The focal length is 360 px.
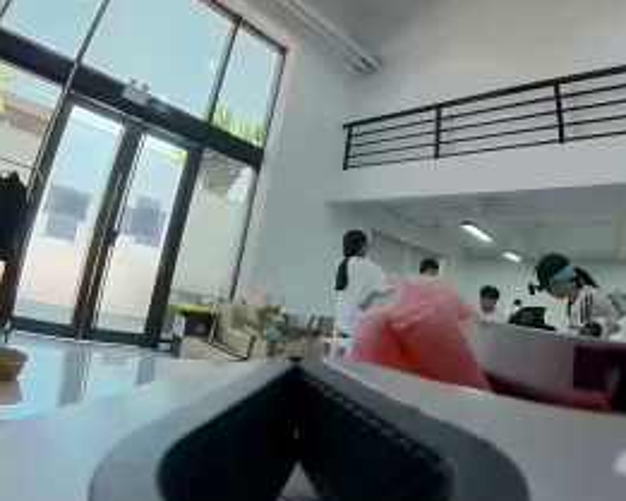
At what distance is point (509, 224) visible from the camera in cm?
557.2

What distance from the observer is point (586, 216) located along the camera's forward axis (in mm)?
4712

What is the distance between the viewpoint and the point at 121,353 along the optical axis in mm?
3352

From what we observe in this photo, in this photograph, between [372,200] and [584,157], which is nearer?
[584,157]

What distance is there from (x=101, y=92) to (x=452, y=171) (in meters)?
4.142

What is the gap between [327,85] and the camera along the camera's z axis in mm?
5184

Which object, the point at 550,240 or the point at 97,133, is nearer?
the point at 97,133

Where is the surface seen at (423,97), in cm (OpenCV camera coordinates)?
(157.6, -210.5, 465.3)

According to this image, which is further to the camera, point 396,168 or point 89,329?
point 396,168

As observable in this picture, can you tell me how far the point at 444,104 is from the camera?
4376 millimetres

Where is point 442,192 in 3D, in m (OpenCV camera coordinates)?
(1.606, -0.678, 4.317)

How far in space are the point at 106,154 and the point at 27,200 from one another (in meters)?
0.943

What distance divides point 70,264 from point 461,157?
14.939ft

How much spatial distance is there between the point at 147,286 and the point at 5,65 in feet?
8.862

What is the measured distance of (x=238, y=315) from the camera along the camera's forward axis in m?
3.940

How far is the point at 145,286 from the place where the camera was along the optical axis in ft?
12.399

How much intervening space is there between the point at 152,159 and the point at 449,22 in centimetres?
453.8

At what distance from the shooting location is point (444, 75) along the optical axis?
4.457 metres

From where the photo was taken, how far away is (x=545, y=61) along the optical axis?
3557 mm

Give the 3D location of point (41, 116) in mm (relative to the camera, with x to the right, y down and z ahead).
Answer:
(-2619, -1201, 2793)

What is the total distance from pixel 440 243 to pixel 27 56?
7.105 m
